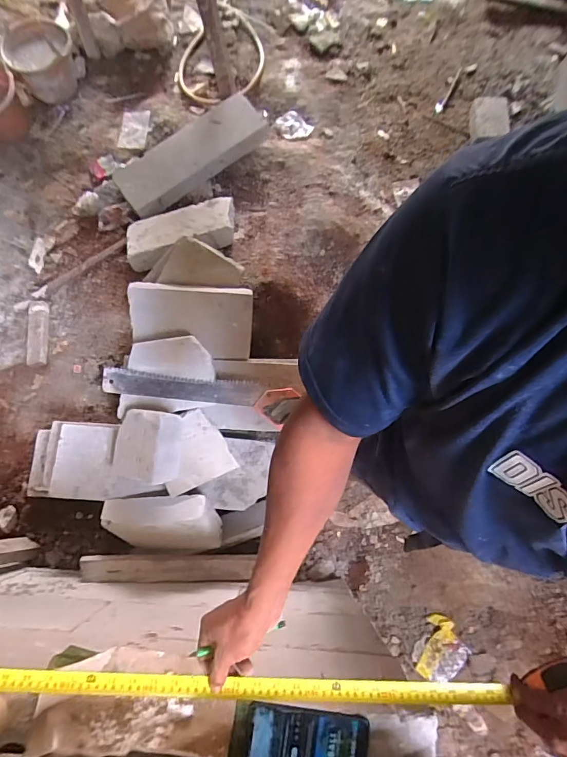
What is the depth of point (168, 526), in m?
1.078
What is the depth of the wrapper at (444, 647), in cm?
132.7
